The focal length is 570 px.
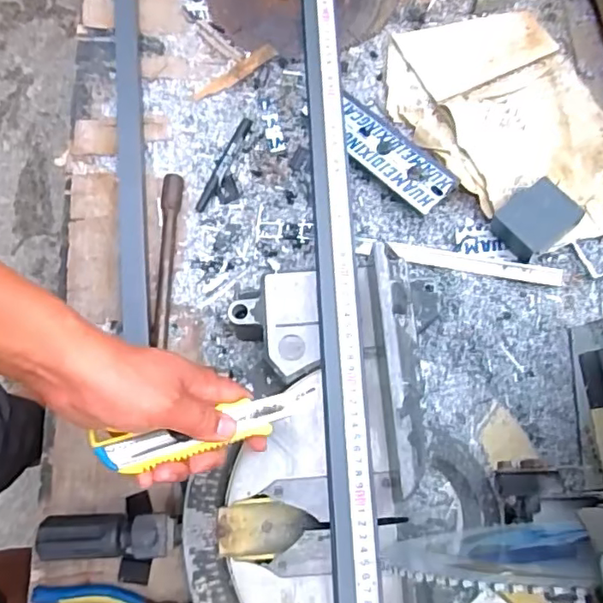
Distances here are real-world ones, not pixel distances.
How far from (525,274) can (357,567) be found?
364 millimetres

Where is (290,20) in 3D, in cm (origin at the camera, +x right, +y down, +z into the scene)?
(-1.4, -37.8, 76.8)

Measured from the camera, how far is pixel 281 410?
45.2 centimetres

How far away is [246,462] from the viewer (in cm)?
52.0

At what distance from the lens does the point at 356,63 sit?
75.8 cm

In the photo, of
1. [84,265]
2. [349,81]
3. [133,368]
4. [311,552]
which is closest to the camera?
[133,368]

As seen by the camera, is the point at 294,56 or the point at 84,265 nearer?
the point at 84,265

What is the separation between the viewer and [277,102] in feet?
2.387

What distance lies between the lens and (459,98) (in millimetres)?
708

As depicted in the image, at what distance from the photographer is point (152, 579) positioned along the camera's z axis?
1.816 ft

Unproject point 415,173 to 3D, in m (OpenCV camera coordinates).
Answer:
(0.132, -0.148, 0.660)

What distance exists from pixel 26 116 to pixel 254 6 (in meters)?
1.005

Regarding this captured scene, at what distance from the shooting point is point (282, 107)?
2.382ft

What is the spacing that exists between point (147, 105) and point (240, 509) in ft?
1.640

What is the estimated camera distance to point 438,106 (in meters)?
0.713

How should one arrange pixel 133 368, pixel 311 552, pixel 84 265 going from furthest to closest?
pixel 84 265
pixel 311 552
pixel 133 368

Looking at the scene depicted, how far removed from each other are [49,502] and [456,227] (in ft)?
1.739

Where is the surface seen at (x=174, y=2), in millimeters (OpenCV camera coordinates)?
(-172, -406, 774)

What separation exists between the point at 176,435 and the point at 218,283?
0.250 meters

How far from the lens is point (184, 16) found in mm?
769

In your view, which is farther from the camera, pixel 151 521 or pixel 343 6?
pixel 343 6
